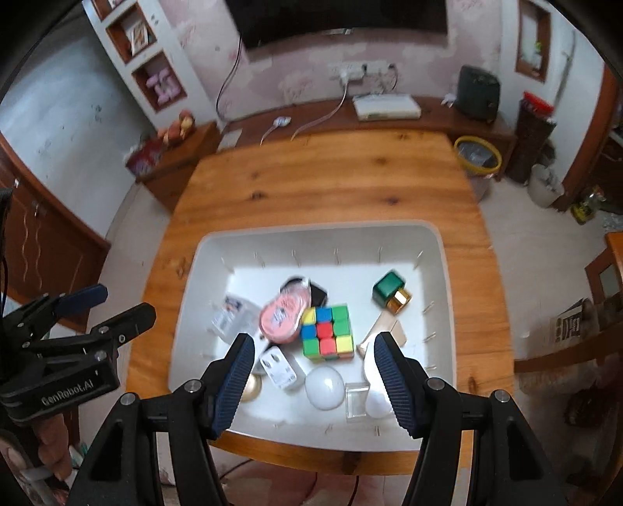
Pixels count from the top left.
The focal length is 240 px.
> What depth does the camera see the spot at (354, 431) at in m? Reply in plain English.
I'd say 0.235 m.
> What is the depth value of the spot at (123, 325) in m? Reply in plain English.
The spot at (123, 325) sits about 0.108 m away.
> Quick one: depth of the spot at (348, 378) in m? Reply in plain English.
The depth is 0.275 m.
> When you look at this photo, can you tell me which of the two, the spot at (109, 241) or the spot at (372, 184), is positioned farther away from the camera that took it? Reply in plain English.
The spot at (109, 241), it's more distant.
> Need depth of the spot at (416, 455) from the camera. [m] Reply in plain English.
Looks like 0.213 m.
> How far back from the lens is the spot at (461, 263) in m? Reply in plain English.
I'd say 0.309 m.
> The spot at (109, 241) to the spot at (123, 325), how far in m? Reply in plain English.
approx 2.396 m
